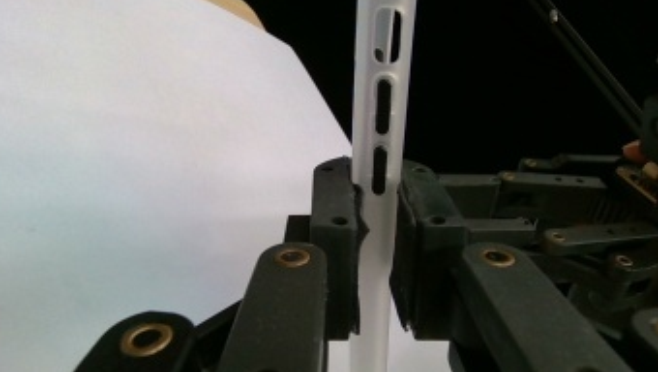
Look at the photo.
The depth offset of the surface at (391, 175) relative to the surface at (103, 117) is -0.153 m.
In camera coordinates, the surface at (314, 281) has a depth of 0.067 m.
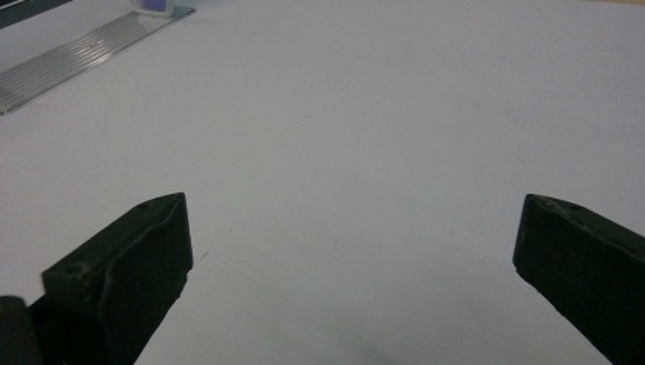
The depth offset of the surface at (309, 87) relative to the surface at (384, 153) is 0.062 m.
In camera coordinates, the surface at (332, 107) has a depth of 0.252 m.
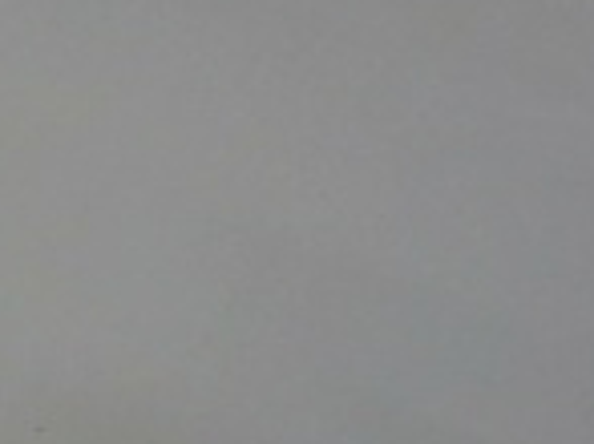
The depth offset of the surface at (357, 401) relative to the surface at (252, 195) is -0.049 m.
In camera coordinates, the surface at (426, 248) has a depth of 0.236 m.
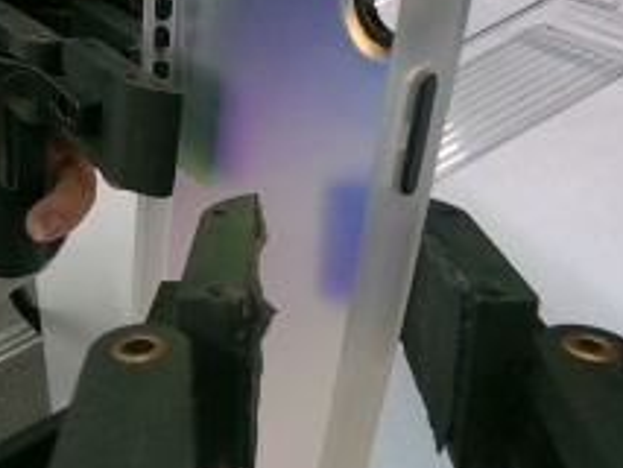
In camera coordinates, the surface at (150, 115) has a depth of 0.151 m.
